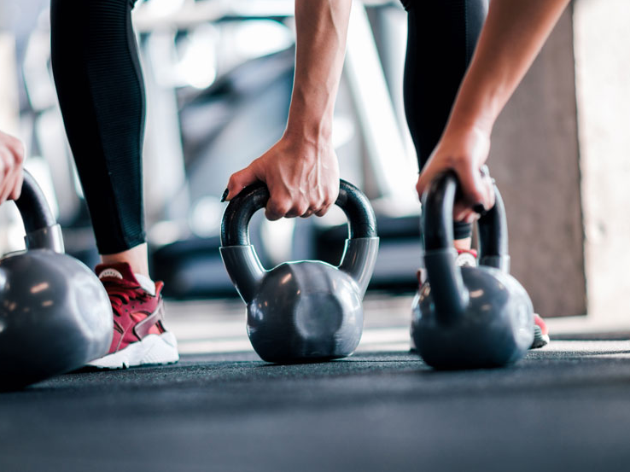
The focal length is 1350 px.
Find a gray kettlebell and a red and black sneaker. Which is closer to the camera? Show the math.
Gray kettlebell: at (22, 294), depth ≈ 147.2 cm
Red and black sneaker: at (135, 322), depth ≈ 184.5 cm
Compare the depths: 147.2 < 184.5
Closer: gray kettlebell
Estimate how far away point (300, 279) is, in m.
1.710
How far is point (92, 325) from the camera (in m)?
1.511
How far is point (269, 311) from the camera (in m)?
1.713
